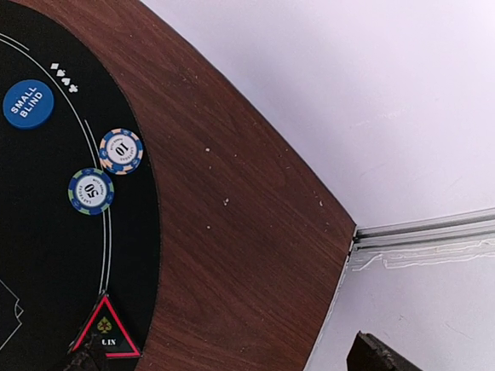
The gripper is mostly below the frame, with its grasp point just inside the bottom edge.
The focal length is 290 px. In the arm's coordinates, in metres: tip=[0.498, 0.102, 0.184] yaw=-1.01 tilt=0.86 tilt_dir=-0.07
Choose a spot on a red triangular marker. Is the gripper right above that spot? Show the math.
Red triangular marker: at (104, 323)
Where the gripper would land: (121, 306)
Error right in the image ≈ -0.017 m
Error up in the image ≈ -0.013 m
Image right, in the arm's axes = (cos(yaw), sin(yaw)) = (cos(-1.01), sin(-1.01)) = (0.532, -0.847)
Image up, in the arm's axes = (-sin(yaw), cos(yaw)) = (0.847, 0.532)
Move = error right * image right + error up * image up = -0.017 * (0.532, -0.847) + (-0.013) * (0.847, 0.532) = (-0.020, 0.007) m
Target = tip + move = (0.498, 0.102) + (-0.020, 0.007) = (0.478, 0.109) m
Distance to move = sqrt((-0.020)^2 + 0.007^2) = 0.021 m
Lined up (within 0.02 m)? 0.021 >= 0.02, so no
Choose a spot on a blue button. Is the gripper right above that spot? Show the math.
Blue button: at (28, 104)
Where the gripper would land: (121, 306)
Error right in the image ≈ -0.105 m
Error up in the image ≈ 0.166 m
Image right, in the arm's axes = (cos(yaw), sin(yaw)) = (cos(-1.01), sin(-1.01)) = (0.532, -0.847)
Image up, in the arm's axes = (-sin(yaw), cos(yaw)) = (0.847, 0.532)
Move = error right * image right + error up * image up = -0.105 * (0.532, -0.847) + 0.166 * (0.847, 0.532) = (0.085, 0.177) m
Target = tip + move = (0.498, 0.102) + (0.085, 0.177) = (0.583, 0.279) m
Distance to move = sqrt(0.085^2 + 0.177^2) = 0.196 m
Lined up (within 0.02 m)? 0.196 >= 0.02, so no
